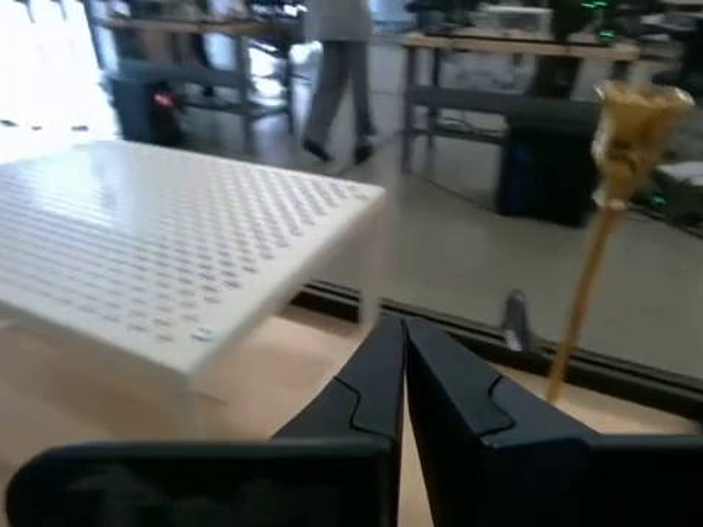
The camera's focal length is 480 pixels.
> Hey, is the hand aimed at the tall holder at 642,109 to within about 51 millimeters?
no
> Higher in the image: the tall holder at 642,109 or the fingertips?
the tall holder at 642,109
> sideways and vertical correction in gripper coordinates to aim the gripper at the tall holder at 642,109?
right: 87 millimeters / up: 48 millimeters
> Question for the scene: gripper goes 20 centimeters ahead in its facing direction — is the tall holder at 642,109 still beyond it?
no
